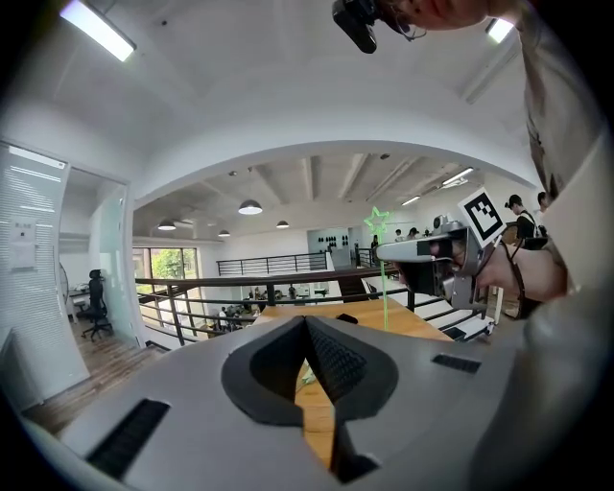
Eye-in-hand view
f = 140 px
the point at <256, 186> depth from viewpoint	4.540 m.
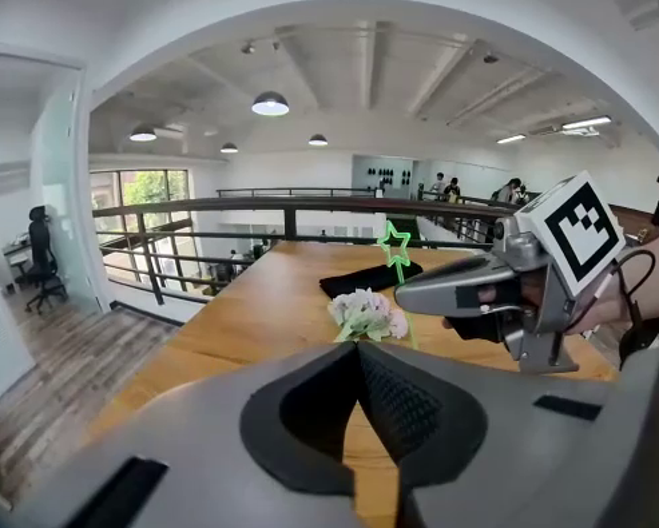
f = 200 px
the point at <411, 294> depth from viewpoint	0.163 m.
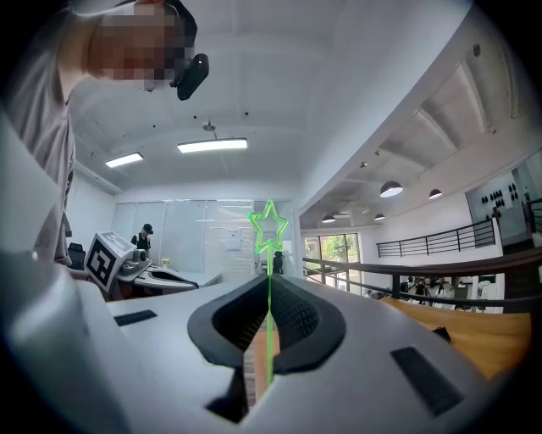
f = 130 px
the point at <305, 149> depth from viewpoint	2.492 m.
